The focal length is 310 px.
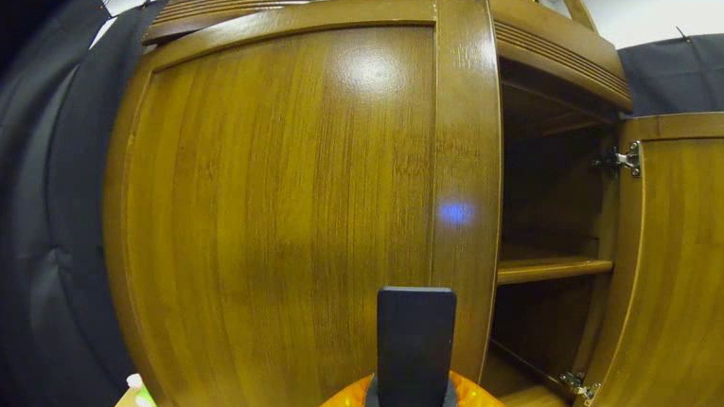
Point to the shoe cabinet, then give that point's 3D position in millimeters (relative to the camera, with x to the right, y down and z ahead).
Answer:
(547,52), at (186, -194, 242)

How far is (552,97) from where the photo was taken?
0.860ft

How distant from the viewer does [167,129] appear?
16.0cm

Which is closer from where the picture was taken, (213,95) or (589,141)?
(213,95)

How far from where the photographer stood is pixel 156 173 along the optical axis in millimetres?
162

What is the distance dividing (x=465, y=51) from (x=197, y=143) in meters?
0.162

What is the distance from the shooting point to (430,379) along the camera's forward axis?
0.103m

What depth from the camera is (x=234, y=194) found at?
164mm

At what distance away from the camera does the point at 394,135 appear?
0.159m

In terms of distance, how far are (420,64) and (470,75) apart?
0.029m

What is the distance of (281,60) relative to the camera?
0.159 m

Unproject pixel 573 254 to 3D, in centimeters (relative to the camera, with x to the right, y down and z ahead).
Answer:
(30.6, 7.6, 35.5)

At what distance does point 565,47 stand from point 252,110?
1.107 feet

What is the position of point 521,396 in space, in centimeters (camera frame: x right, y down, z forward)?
(25.9, 36.1, 35.5)

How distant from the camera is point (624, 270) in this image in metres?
0.264

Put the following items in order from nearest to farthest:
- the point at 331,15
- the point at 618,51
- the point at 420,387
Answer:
the point at 420,387 → the point at 331,15 → the point at 618,51

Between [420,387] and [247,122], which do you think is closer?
[420,387]

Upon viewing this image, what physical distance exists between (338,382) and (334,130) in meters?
0.174
